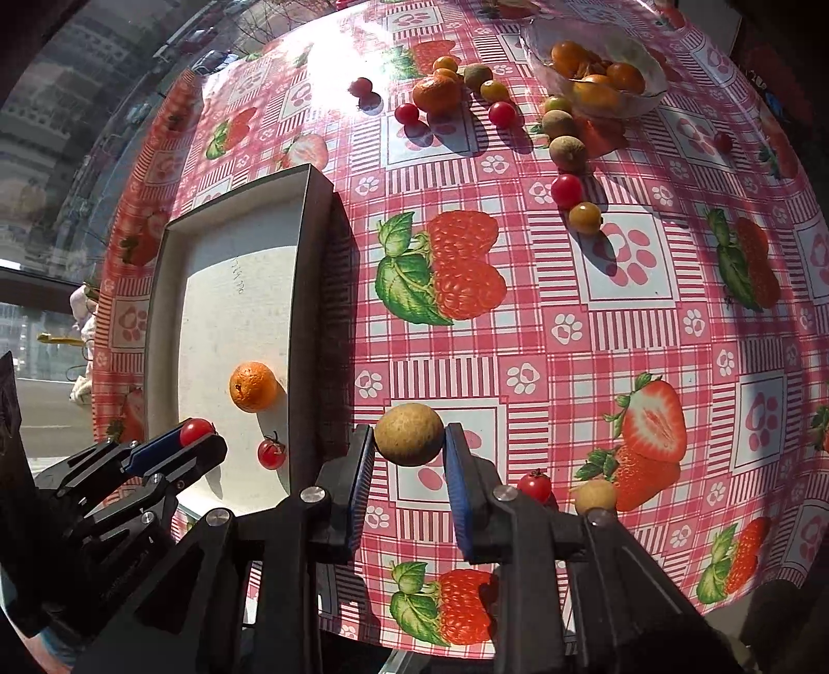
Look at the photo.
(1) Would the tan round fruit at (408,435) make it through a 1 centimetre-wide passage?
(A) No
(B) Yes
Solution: (A) No
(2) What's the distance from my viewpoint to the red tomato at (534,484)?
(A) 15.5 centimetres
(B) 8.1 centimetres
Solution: (A) 15.5 centimetres
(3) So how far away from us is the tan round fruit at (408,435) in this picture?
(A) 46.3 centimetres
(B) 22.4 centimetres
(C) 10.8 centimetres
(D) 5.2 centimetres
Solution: (C) 10.8 centimetres
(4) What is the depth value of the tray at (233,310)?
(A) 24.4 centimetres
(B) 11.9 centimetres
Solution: (A) 24.4 centimetres
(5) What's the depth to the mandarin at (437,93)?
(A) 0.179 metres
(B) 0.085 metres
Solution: (A) 0.179 metres
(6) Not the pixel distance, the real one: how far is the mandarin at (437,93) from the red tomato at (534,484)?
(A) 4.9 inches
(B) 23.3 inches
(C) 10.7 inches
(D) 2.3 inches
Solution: (C) 10.7 inches
